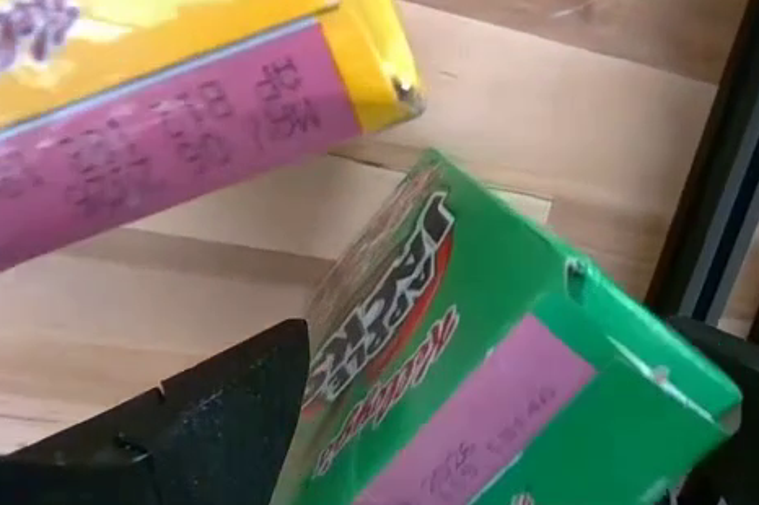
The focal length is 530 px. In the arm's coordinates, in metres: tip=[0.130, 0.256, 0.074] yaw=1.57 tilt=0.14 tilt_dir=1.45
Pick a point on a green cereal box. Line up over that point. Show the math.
Green cereal box: pixel (517, 408)
Spot straight below the gripper: (494, 335)
Gap right in the picture ≈ -0.006 m (measured in the arm's xy plane; from this camera angle, the point appears right of the landing spot)
Gap up in the picture ≈ 0.010 m (measured in the arm's xy plane; from this camera angle, the point appears below the landing spot)
Picture right, in the arm's axes = (cos(yaw), sin(yaw)) = (cos(1.57), sin(1.57)) = (0.001, 1.000)
Picture up, in the arm's axes = (-sin(yaw), cos(yaw)) = (-1.000, 0.001)
Move = gap right × picture right + gap up × picture up = -0.006 × (0.001, 1.000) + 0.010 × (-1.000, 0.001) = (-0.010, -0.006) m
New position = tip + move = (0.130, 0.256) + (-0.010, -0.006) = (0.120, 0.250) m
Distance to move = √((-0.010)² + (-0.006)²) = 0.012 m
Lined up before the move (within 0.02 m)? 0.012 < 0.02, so yes
